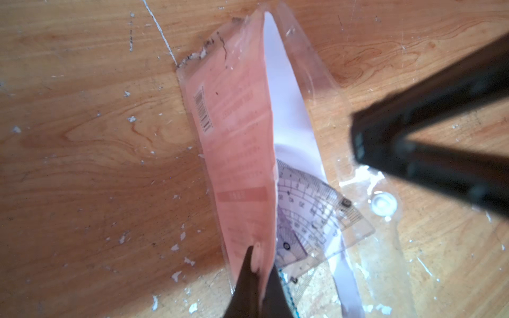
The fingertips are 40 millimeters off the table.
